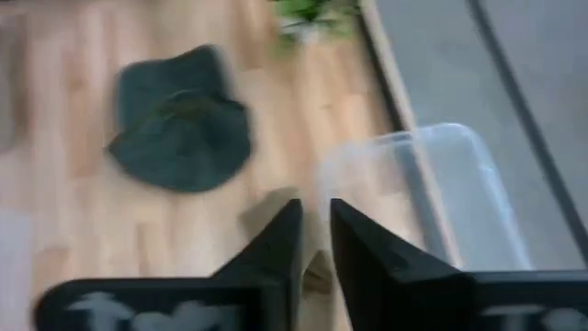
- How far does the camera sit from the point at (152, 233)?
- about 41.8 centimeters
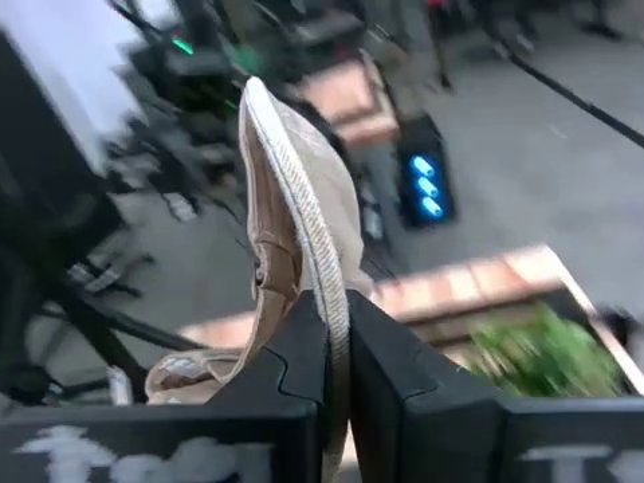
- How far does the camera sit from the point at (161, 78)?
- about 38.6 centimeters
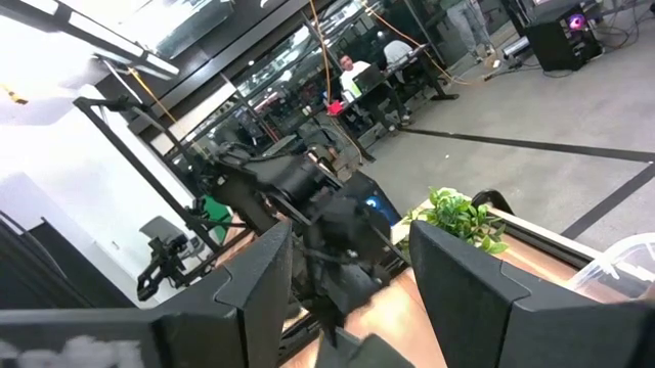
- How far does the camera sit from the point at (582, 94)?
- about 252.5 centimeters
